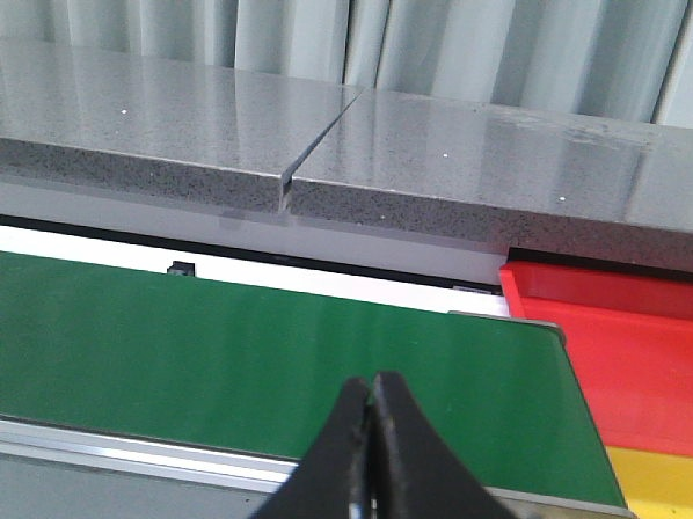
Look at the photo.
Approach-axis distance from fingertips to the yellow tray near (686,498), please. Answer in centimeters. roughly 17.5 centimeters
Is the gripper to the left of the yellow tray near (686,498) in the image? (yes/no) yes
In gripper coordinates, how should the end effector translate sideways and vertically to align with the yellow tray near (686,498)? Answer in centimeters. 18.6 centimeters to the right; 18.0 centimeters down
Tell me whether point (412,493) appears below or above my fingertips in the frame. below
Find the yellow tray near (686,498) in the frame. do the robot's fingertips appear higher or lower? higher
